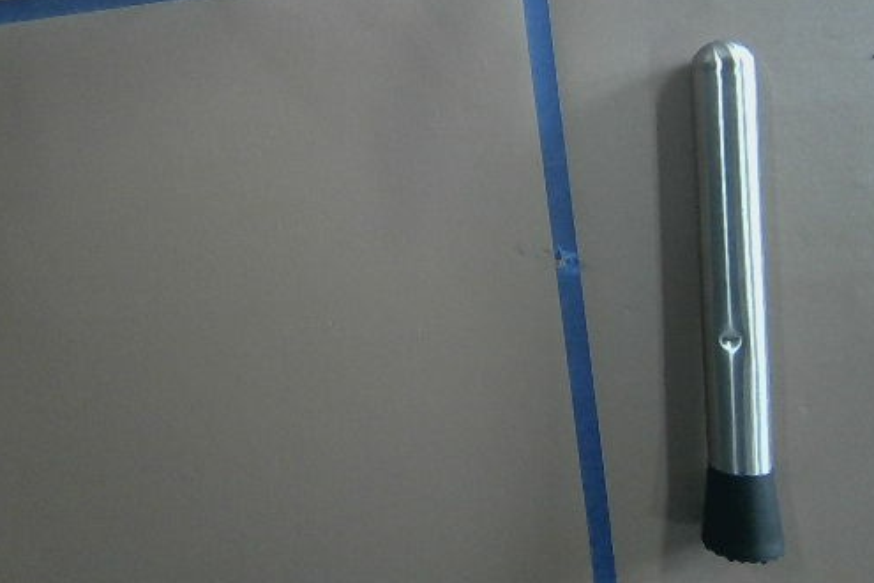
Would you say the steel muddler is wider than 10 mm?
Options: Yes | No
Yes
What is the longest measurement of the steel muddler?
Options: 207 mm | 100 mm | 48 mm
207 mm
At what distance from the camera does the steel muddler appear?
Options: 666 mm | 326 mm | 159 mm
326 mm
